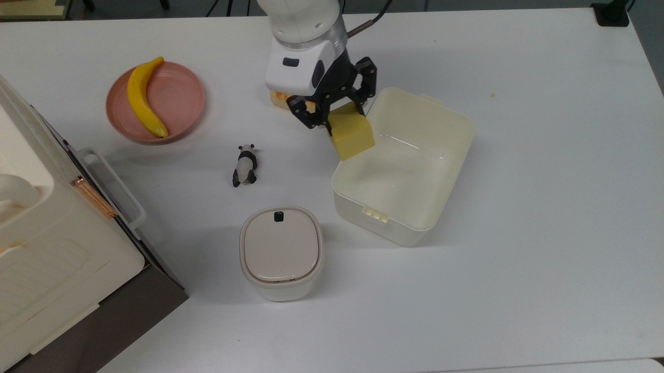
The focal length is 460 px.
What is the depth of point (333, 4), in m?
0.534
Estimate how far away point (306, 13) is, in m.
0.509
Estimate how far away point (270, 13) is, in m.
0.512
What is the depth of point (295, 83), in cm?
54.5
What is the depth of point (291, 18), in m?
0.511
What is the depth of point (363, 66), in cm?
66.5
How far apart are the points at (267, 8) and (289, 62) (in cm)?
6.9
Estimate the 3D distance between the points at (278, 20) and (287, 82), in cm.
6.9
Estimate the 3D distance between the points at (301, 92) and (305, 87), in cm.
1.2
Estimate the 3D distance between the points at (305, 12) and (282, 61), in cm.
7.0
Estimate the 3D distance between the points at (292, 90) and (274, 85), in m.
0.025
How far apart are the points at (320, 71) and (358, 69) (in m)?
0.119
